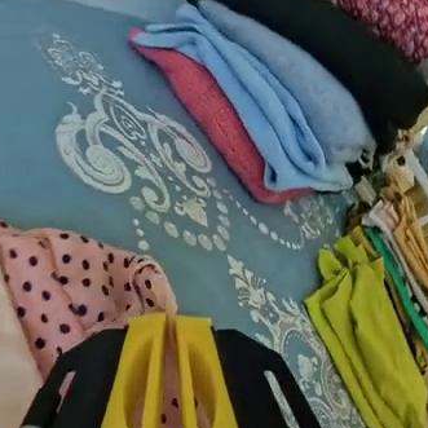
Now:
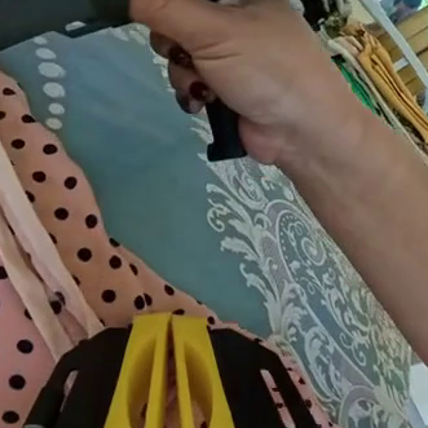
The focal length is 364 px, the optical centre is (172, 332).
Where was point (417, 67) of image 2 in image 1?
out of view
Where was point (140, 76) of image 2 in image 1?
[218, 294]
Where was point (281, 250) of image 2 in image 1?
out of view
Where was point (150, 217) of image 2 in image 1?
out of view
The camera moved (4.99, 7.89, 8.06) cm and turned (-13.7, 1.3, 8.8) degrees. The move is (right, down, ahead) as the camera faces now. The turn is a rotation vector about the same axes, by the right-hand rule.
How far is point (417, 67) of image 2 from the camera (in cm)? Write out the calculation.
Same point in image 1: out of view, so can't triangulate
Depth by eye ≈ 72.7 cm
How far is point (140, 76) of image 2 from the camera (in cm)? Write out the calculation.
Same point in image 1: (218, 294)
Lens distortion: too large to triangulate
Depth by eye ≈ 24.8 cm
